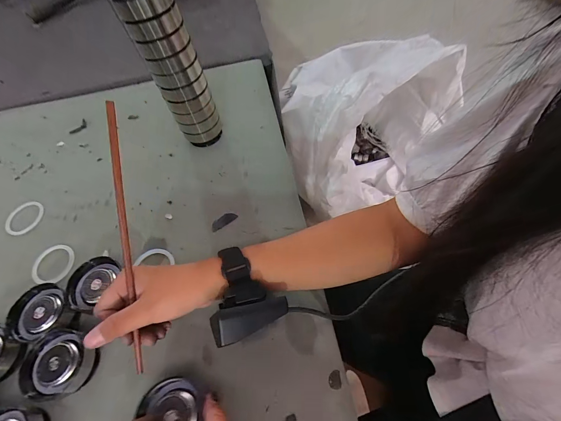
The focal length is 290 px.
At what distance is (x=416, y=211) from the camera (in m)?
0.272

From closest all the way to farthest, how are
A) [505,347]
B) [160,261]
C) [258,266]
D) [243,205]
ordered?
[505,347] → [258,266] → [160,261] → [243,205]

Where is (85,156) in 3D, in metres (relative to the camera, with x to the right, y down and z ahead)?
(-0.329, -0.090, 0.483)

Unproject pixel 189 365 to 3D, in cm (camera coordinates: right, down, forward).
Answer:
(-9.8, 16.6, 30.7)

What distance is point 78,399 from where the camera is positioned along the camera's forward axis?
30.6 cm

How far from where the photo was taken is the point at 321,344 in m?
0.309

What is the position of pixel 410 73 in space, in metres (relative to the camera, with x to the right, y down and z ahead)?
(0.224, -0.237, 0.495)

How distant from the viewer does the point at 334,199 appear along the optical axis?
684mm

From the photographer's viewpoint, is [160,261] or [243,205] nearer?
[160,261]

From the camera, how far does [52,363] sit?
0.968ft

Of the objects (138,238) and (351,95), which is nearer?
(138,238)

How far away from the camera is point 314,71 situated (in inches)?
31.13

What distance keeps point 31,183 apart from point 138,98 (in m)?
0.225

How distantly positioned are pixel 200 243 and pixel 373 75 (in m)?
0.414

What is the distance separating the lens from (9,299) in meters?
0.365

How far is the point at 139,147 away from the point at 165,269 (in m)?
0.291

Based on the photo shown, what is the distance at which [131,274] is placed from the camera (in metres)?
0.264

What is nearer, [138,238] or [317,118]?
[138,238]

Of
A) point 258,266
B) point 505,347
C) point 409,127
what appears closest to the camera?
point 505,347

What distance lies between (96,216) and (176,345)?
23.1 centimetres

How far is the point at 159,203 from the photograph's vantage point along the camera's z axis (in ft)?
1.386

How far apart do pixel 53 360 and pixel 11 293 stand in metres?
0.142

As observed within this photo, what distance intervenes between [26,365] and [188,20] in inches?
30.16
